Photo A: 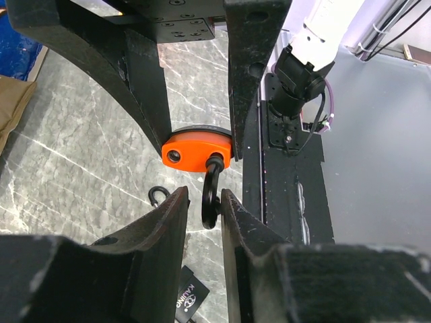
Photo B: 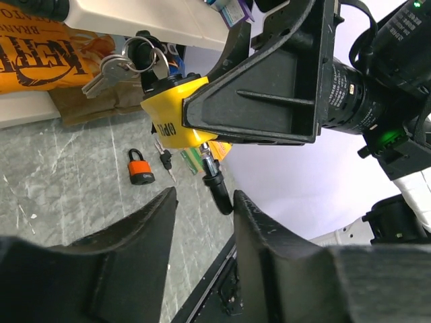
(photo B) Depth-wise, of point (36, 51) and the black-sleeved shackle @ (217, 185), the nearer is the black-sleeved shackle @ (217, 185).
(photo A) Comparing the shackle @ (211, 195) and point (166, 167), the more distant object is point (166, 167).
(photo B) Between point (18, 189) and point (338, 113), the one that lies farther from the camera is point (18, 189).
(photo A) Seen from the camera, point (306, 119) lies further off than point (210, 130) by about 38.5 centimeters.
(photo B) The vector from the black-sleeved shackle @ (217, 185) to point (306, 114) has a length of 7.2 centimeters.
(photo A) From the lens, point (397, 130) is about 59.4 centimeters away.
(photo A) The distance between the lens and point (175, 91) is 53.1 centimeters.
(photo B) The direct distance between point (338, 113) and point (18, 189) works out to 37.2 centimeters.
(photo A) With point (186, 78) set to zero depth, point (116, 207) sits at -15.9 centimeters.
